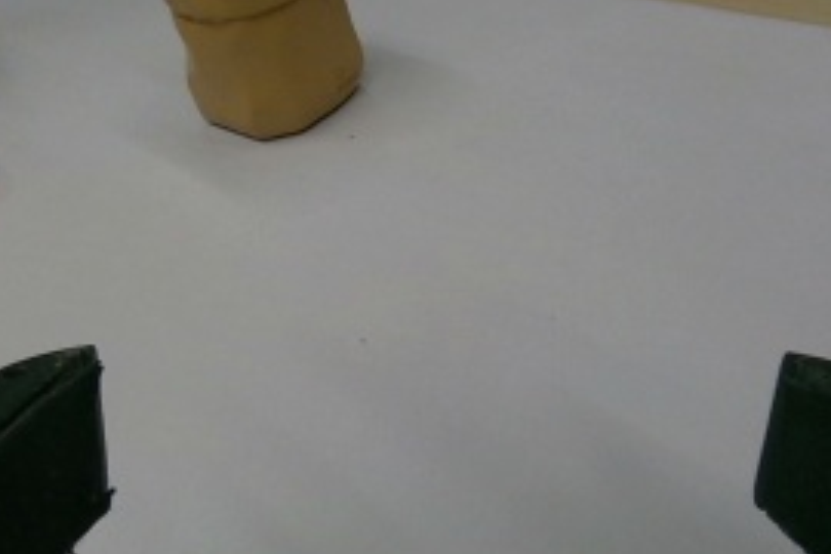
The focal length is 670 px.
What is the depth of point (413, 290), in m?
0.231
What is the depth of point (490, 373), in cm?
20.1
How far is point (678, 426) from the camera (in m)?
0.179
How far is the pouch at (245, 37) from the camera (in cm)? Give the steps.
Real span ≈ 7.5 cm
Edge pixels: (187, 54), (347, 9)
Span in the image = √((347 - 187)² + (54 - 9)²) = 166 px
Depth = focal length × real span / span in the image = 670 × 7.5 / 166 = 30.3 cm
